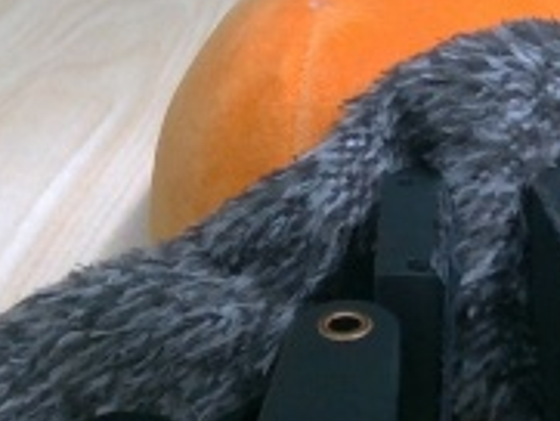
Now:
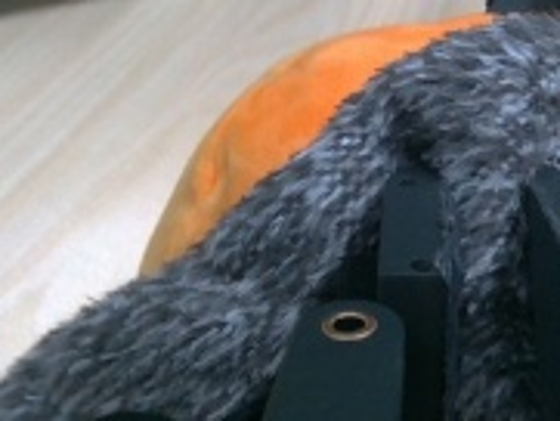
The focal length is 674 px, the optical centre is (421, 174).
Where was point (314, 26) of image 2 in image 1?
out of view
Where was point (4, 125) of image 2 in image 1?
out of view
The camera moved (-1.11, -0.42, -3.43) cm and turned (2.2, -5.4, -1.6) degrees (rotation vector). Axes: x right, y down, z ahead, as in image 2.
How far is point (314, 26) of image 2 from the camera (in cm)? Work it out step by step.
Match in image 1: out of view, so can't triangulate
Depth ≈ 30.9 cm
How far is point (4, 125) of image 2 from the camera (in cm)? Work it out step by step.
Match in image 1: out of view, so can't triangulate
Depth ≈ 24.5 cm
